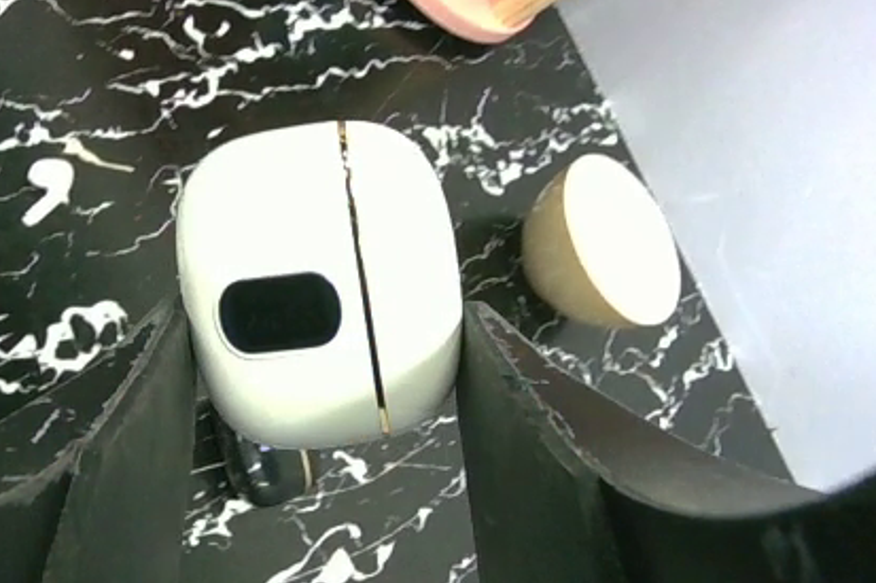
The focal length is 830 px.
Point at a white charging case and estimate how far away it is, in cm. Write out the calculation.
Pixel: (317, 244)
Endpoints: (294, 129), (347, 442)
Size in pixels = √((347 - 294)² + (442 - 129)²) = 317 px
Actual size ≈ 5.1 cm
Distance from the camera = focal length × actual size / size in pixels = 830 × 5.1 / 317 = 13.4 cm
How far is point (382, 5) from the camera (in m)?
0.57
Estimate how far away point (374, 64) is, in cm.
53.9
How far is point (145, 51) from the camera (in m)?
0.43
